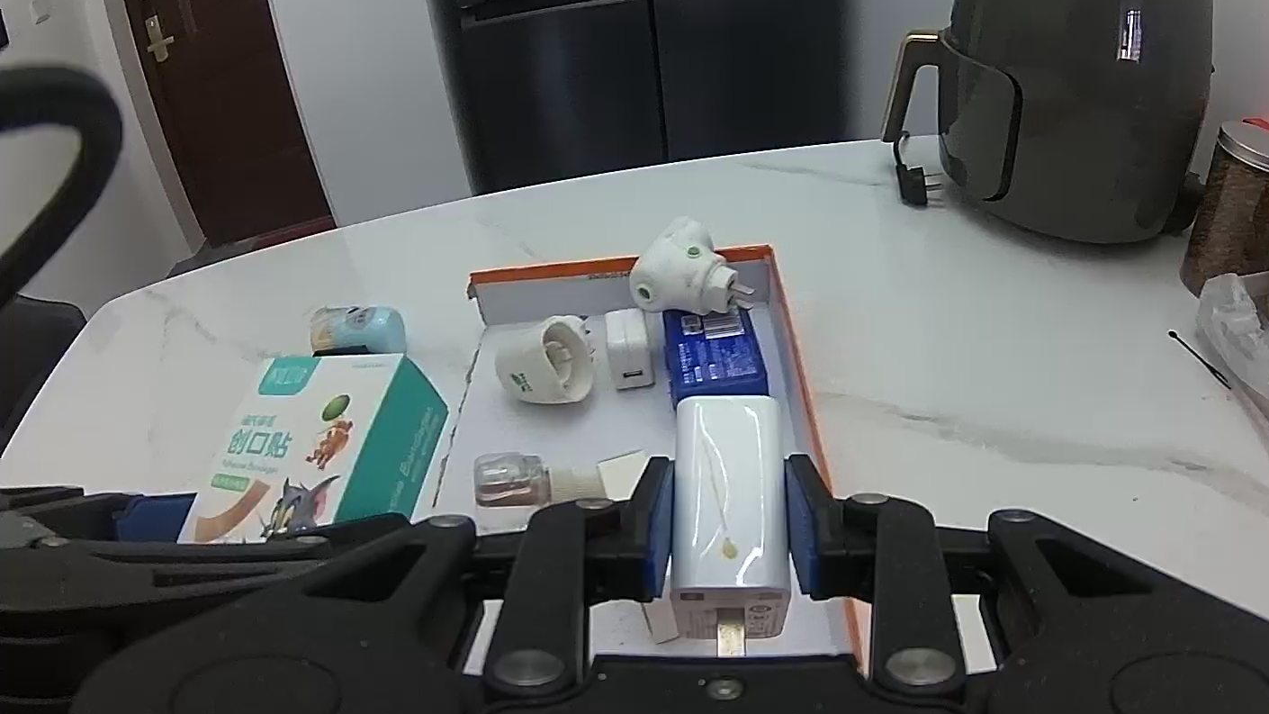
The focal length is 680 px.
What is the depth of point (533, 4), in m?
1.271
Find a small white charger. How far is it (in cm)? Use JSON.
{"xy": [630, 361], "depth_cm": 42.7}
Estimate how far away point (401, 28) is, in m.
1.179
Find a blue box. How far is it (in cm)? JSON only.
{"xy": [714, 357], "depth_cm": 41.6}
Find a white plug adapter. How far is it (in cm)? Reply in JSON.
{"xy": [679, 271], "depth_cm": 42.5}
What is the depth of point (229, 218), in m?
2.118
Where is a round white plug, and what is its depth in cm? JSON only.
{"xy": [544, 370], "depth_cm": 39.8}
